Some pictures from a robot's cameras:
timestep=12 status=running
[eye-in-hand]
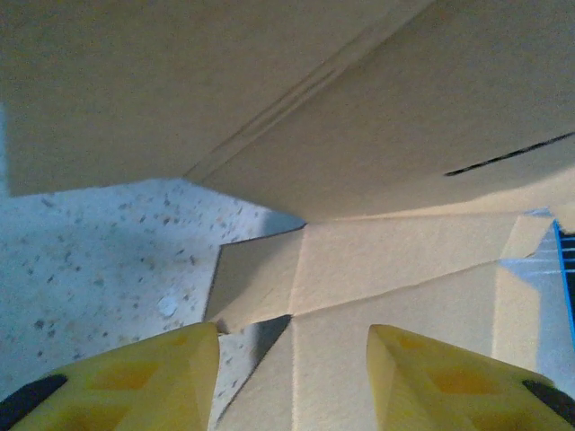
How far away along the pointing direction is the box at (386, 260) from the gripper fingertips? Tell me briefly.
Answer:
The box at (386, 260): 6.8 centimeters.
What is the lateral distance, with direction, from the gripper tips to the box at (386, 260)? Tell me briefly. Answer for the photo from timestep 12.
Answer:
Roughly 4.3 centimeters right for the box at (386, 260).
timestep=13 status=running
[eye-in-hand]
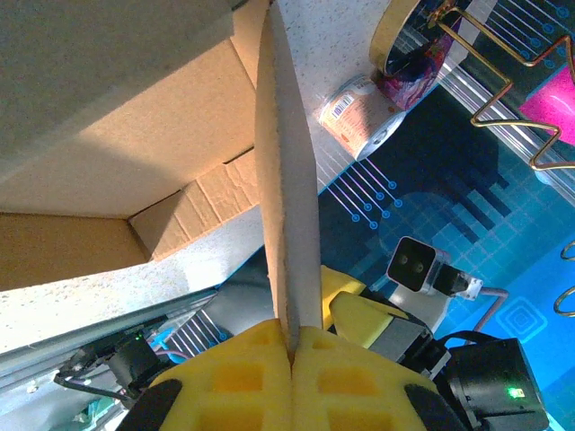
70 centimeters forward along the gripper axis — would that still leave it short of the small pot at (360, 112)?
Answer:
No.
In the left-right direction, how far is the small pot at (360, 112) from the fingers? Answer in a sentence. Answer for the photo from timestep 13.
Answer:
That's 6.9 centimeters right.
